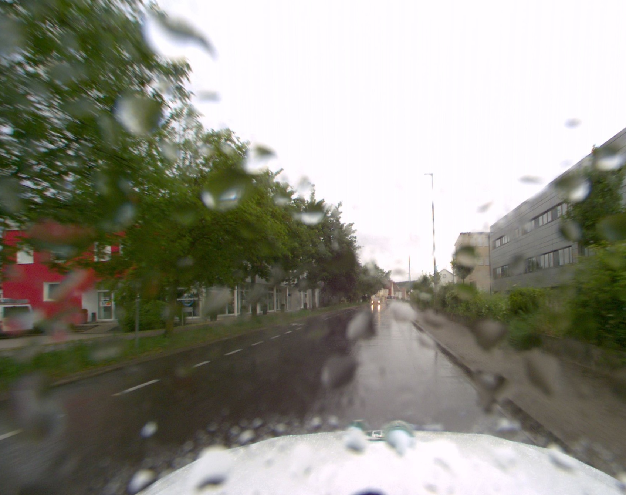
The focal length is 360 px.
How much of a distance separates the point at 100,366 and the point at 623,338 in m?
9.96

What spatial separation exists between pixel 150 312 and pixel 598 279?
24.6 m

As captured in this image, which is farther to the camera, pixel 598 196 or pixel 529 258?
pixel 529 258

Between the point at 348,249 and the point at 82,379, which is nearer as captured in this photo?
the point at 82,379

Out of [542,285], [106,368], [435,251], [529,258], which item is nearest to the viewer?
[106,368]

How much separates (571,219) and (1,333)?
97.8 feet

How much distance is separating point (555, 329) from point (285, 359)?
6.33 m

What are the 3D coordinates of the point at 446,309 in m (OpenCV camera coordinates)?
(8.10, 3.61, 20.21)

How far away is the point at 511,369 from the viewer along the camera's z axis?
593 cm

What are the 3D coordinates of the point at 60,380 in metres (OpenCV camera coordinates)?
(-4.43, 2.42, 7.11)

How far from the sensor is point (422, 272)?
64.7 m

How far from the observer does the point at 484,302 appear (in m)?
12.3

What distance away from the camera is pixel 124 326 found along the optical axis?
24376mm

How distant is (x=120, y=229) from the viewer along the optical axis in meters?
8.92

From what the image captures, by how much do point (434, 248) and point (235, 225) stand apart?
16.2 meters

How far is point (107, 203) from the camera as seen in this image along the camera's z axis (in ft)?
30.3

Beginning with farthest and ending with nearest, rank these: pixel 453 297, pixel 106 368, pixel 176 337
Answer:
pixel 453 297 > pixel 176 337 > pixel 106 368

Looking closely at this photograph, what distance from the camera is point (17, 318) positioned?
24.8m

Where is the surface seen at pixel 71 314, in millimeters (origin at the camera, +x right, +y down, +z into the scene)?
(-16986, 5022, 29066)

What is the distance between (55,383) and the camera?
703 cm

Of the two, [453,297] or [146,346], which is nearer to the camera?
[146,346]

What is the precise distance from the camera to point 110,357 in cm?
874

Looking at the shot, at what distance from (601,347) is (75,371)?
9.83 metres
